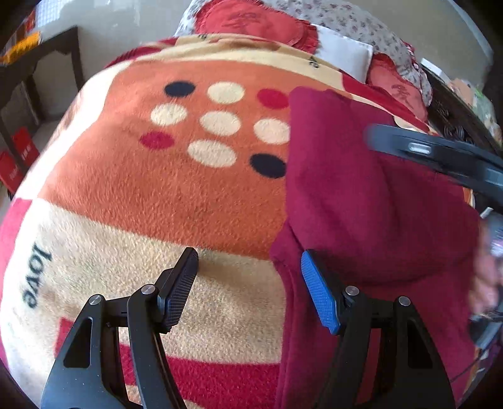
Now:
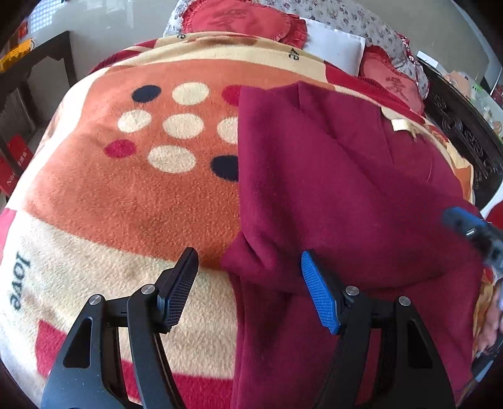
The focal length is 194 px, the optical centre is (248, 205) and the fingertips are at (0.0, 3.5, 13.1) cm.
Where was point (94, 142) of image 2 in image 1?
[126, 132]
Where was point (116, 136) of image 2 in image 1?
[150, 127]
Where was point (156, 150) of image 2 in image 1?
[195, 144]
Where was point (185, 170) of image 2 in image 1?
[226, 164]
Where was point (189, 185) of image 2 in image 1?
[232, 179]
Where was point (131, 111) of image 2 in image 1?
[165, 105]
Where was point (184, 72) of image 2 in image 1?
[216, 71]
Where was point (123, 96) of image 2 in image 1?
[154, 89]
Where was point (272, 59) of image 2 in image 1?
[295, 66]
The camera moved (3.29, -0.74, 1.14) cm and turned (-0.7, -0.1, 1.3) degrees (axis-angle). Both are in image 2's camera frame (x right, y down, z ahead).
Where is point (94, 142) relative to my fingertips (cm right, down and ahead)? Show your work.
Match in image 1: (126, 132)
Lens distortion: too large to triangulate
Estimated depth ≈ 13.9 cm
Right of the camera ≈ -15.3 cm
Down from the camera ≈ -6.3 cm
From the fingertips = (right, down, depth) - fingertips = (-15.3, -6.3, 13.9) - (0.0, 3.5, 13.1) = (-15.3, -9.8, 0.8) cm
Between the fingers? no
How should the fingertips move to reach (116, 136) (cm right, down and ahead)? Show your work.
Match in image 1: (150, 127)
Lens distortion: too large to triangulate
Estimated depth ≈ 14.8 cm
Right of the camera ≈ -12.9 cm
Down from the camera ≈ -6.8 cm
From the fingertips = (right, down, depth) - fingertips = (-12.9, -6.8, 14.8) - (0.0, 3.5, 13.1) = (-12.9, -10.3, 1.7) cm
Between the fingers? no
